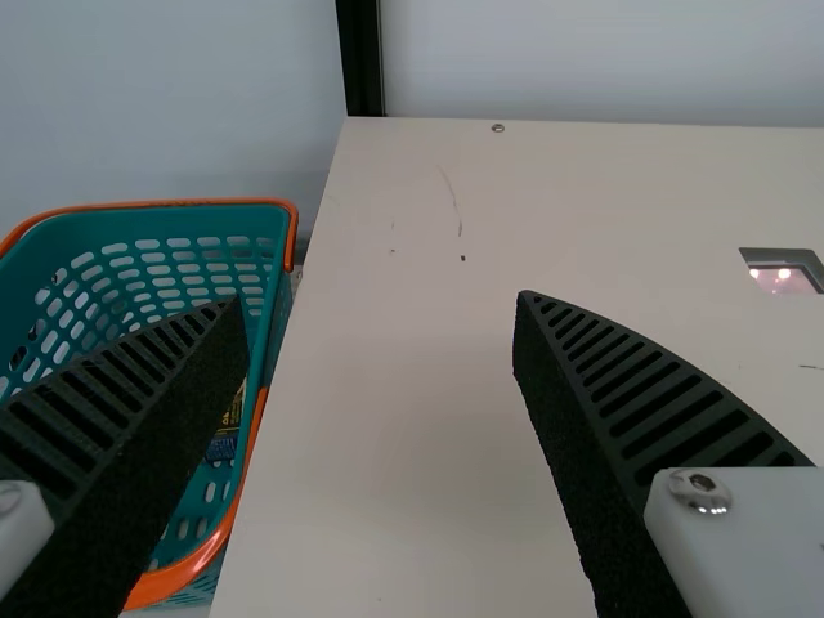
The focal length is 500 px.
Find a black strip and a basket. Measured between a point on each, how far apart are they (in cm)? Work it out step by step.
Black strip: pixel (358, 80), depth: about 52.9 cm
Basket: pixel (95, 273), depth: about 53.5 cm
Gap across the image: about 34.9 cm
Depth gap = 53.5 - 52.9 = 0.6 cm
Total distance = sqrt(gap across the image^2 + depth gap^2) = sqrt(34.9^2 + 0.6^2) = 34.9 cm
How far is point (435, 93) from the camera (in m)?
0.57
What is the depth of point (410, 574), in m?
0.26
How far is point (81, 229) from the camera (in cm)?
50.9
